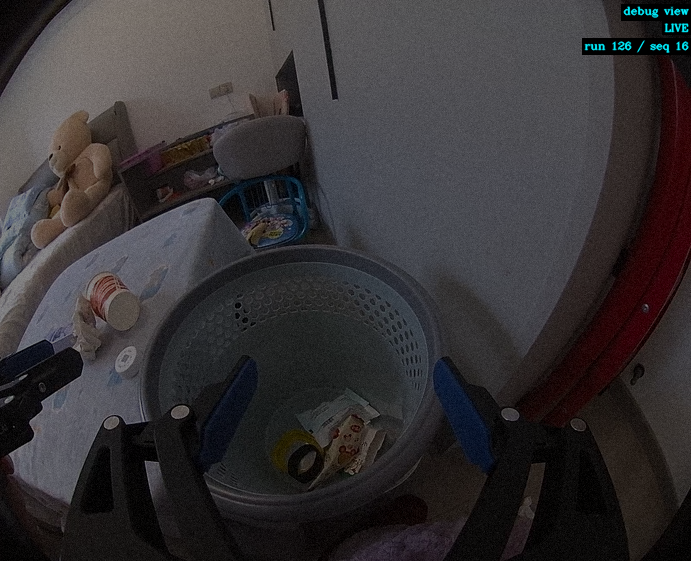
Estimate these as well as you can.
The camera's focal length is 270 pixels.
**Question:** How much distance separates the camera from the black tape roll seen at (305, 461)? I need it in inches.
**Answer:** 12.5 inches from the camera.

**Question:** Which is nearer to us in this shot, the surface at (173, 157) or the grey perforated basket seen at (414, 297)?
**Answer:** It's the grey perforated basket seen at (414, 297).

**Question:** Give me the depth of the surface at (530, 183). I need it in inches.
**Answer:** Approximately 5.7 inches.

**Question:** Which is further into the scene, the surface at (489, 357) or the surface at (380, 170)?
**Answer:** The surface at (380, 170) is more distant.

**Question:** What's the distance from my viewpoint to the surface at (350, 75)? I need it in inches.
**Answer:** I'd estimate 14.0 inches.

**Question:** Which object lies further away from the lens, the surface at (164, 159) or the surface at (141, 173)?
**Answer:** I think the surface at (164, 159).

